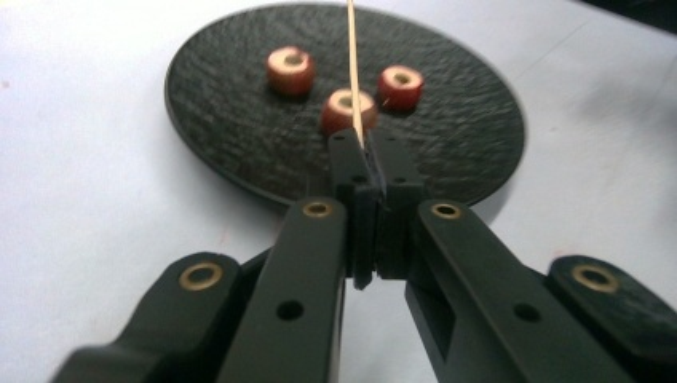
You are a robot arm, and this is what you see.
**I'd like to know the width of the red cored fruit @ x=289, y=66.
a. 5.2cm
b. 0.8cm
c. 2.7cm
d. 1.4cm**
c.

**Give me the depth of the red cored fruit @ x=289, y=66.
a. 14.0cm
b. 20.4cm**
b.

